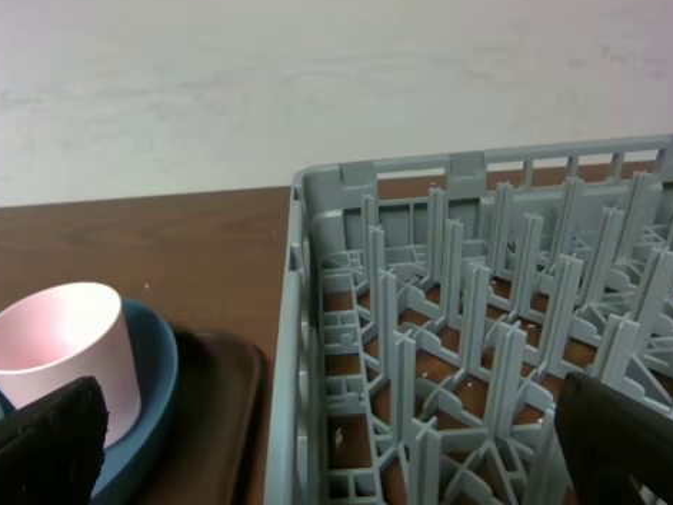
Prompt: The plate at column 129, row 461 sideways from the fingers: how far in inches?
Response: 3.7 left

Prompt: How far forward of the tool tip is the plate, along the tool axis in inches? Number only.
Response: 3.6

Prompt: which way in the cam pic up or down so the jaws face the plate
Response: down

